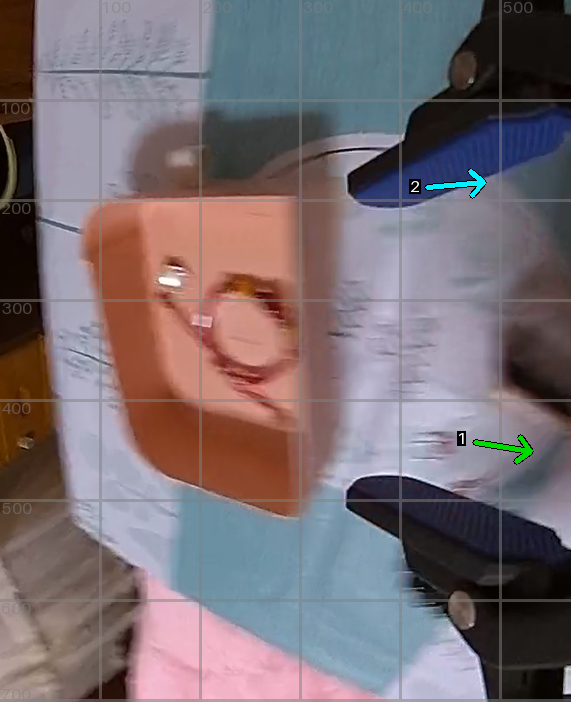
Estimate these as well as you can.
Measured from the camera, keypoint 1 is two hundred fifty-one millimetres away.
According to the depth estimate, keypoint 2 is two hundred twelve millimetres from the camera.
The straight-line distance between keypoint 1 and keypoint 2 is one hundred thirty-five millimetres.
